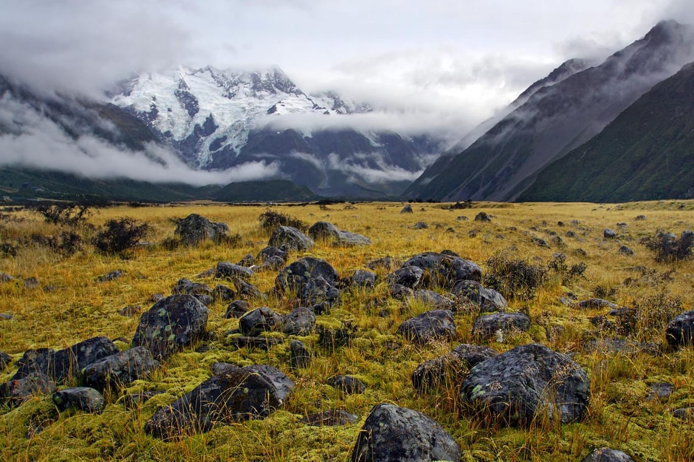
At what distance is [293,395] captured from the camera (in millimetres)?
4566

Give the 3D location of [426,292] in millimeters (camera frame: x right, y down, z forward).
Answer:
(1900, 1478, 8336)

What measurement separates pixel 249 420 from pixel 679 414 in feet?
15.7

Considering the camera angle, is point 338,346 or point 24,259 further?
point 24,259

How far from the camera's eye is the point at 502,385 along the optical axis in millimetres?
3908

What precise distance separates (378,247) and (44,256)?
13.7 m

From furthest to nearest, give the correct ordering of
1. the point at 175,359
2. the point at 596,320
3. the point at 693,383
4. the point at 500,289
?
1. the point at 500,289
2. the point at 596,320
3. the point at 175,359
4. the point at 693,383

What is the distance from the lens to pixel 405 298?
27.2 ft

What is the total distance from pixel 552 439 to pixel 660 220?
42429 mm

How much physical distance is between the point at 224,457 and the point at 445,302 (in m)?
5.72

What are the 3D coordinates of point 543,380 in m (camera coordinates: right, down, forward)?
(2.25, 1.71, 4.00)

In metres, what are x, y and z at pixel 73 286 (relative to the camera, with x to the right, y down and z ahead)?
(-8.41, 1.70, 10.74)

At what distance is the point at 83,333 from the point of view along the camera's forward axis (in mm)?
7262

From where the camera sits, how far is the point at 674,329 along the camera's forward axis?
5664 millimetres

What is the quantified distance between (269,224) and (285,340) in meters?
16.9

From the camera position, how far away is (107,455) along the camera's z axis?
3.64 m

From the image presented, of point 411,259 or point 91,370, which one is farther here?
point 411,259

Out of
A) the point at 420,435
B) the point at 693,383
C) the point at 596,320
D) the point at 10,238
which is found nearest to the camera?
the point at 420,435

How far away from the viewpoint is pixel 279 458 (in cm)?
337

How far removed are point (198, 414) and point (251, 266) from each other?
27.6 ft

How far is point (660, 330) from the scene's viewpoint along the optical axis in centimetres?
600

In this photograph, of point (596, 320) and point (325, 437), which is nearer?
point (325, 437)

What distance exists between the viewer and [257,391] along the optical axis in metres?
4.28
